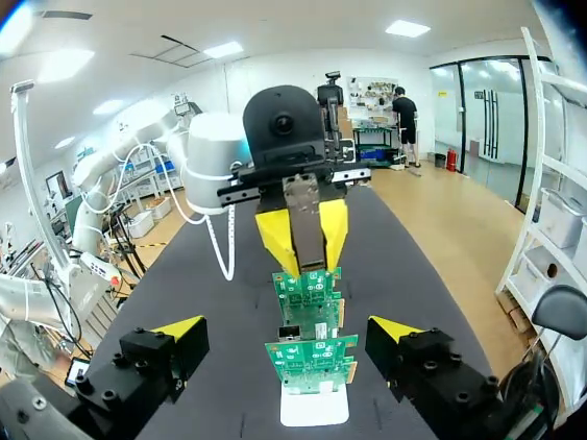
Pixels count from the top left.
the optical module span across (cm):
1.4
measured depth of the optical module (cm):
9.6
